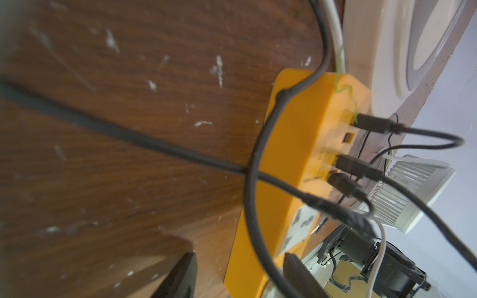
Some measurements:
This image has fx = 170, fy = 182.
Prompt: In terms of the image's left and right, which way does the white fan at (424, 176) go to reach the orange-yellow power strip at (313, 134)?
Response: left

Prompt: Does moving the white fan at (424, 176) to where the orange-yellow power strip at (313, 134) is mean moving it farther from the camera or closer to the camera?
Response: closer

